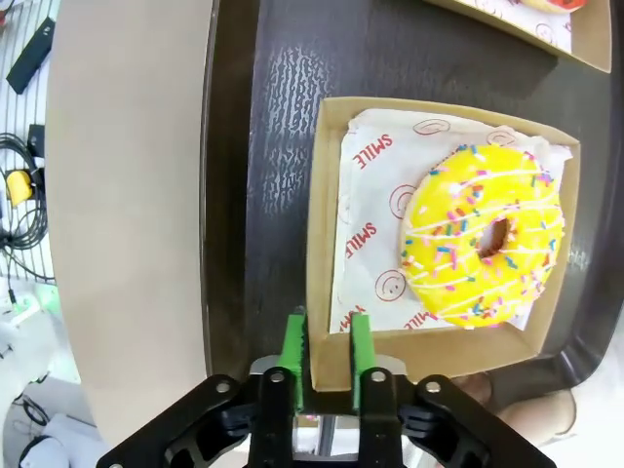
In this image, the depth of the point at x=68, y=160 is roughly 373 mm.
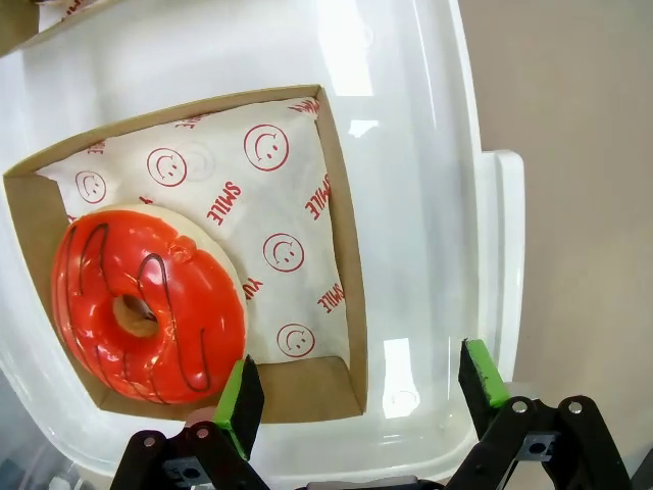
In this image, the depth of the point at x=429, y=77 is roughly 127 mm.
